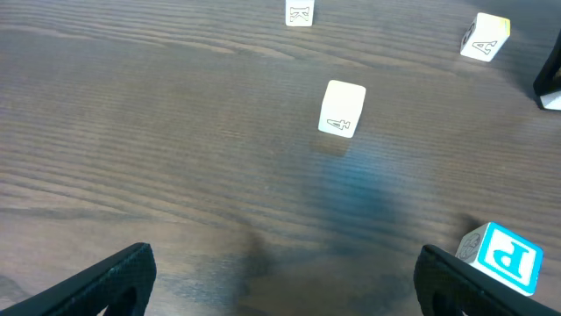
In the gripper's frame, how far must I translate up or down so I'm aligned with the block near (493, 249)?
43 millimeters down
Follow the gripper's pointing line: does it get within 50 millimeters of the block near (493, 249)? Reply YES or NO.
NO
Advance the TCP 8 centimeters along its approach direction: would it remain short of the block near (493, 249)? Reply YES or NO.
NO
